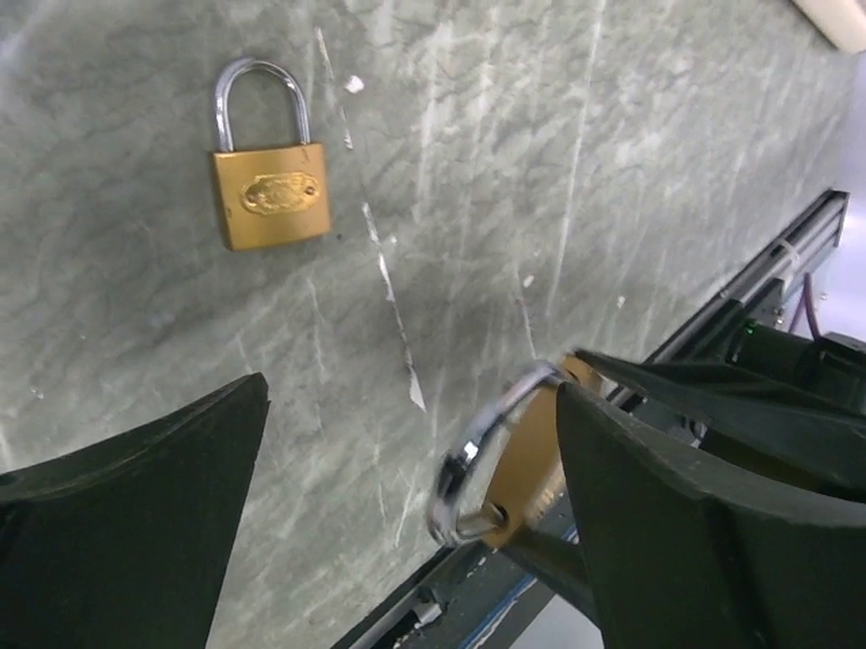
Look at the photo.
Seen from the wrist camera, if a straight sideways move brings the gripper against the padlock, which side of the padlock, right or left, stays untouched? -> left
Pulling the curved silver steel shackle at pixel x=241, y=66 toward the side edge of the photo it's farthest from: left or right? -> right
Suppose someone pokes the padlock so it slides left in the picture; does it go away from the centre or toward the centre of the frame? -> away from the centre
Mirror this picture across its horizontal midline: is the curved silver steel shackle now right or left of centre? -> left
